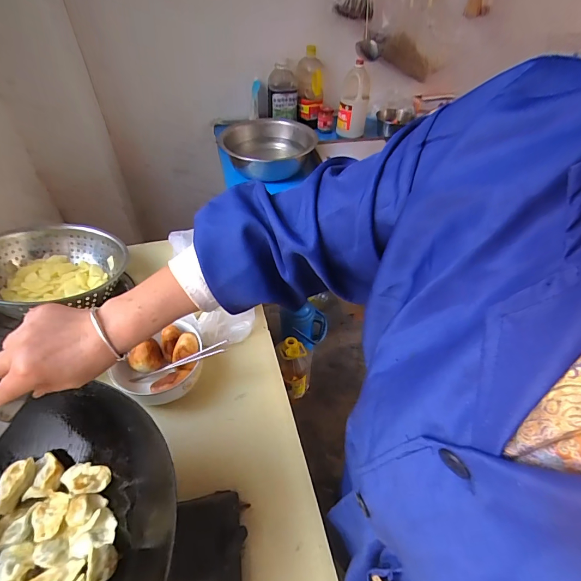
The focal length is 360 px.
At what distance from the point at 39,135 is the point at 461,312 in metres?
1.51

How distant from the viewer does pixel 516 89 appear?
0.711 feet

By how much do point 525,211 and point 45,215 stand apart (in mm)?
1595

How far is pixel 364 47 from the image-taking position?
146.0cm

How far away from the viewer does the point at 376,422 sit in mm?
289

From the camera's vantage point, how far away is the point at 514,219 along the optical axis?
20.8cm

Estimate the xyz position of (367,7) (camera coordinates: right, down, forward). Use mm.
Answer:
(286, -1059, 1360)

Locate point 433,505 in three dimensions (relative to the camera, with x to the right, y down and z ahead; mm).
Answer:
(93, 140, 236)

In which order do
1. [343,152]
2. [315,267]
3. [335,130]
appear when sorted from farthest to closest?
[335,130], [343,152], [315,267]

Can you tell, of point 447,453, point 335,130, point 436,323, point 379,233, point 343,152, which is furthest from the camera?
point 335,130

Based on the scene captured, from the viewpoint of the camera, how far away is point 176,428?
0.67 m

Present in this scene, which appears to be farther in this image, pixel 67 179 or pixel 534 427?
pixel 67 179

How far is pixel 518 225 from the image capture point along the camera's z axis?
20.8cm

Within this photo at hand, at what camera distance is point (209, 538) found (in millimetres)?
481

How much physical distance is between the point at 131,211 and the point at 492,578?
166.9 cm

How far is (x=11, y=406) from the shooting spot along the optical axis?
1.281 ft

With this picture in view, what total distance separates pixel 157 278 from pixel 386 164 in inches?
10.13

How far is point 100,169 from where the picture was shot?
1.44m

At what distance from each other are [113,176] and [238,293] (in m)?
1.39

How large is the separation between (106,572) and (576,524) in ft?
1.60

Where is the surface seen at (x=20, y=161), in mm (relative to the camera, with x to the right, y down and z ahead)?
(-907, -436, 1224)

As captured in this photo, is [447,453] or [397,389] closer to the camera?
[447,453]

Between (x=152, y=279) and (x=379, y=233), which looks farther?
(x=152, y=279)
